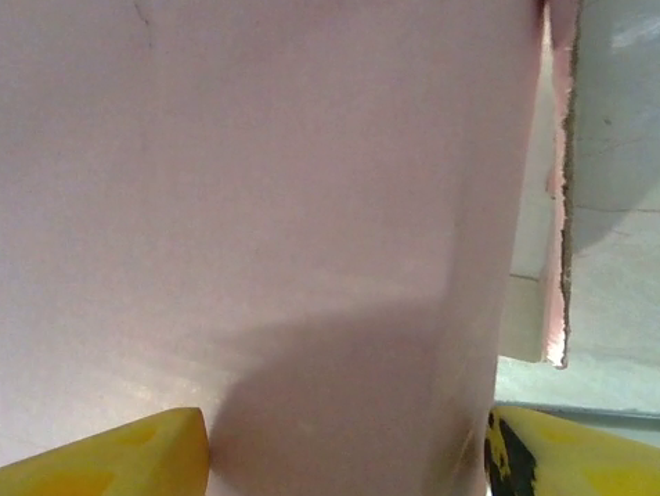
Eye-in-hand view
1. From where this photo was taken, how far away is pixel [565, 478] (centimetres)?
I'd estimate 6.7 centimetres.
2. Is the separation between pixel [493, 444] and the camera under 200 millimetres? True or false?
true
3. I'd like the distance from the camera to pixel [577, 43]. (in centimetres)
Somewhere near 11.7 centimetres.
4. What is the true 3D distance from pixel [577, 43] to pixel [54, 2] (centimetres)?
The distance is about 12.8 centimetres.
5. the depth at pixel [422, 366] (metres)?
That's 0.093 metres.
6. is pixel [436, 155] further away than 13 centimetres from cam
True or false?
false
